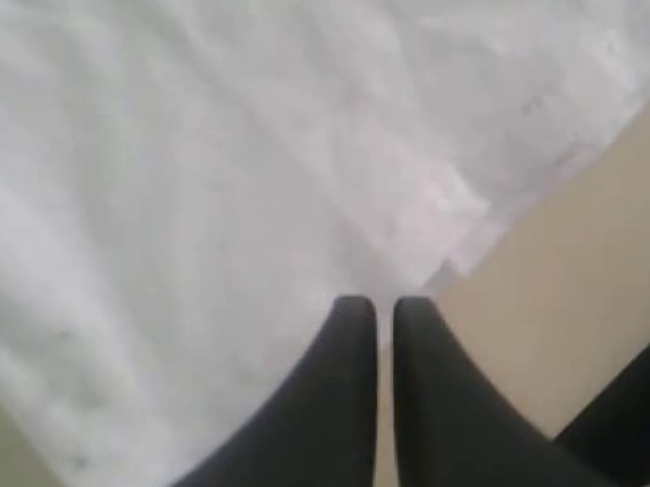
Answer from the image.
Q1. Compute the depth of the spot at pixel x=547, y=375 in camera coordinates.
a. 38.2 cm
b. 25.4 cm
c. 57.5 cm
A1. b.

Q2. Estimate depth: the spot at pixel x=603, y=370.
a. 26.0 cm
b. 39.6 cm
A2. a.

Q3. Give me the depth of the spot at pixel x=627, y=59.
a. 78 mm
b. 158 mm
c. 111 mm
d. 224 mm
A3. d.

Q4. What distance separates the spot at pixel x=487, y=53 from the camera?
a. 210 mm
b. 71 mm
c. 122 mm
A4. a.

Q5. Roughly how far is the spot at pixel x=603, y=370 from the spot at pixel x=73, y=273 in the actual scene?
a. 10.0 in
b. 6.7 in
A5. b.

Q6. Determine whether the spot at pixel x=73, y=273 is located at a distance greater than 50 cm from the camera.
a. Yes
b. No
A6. b.

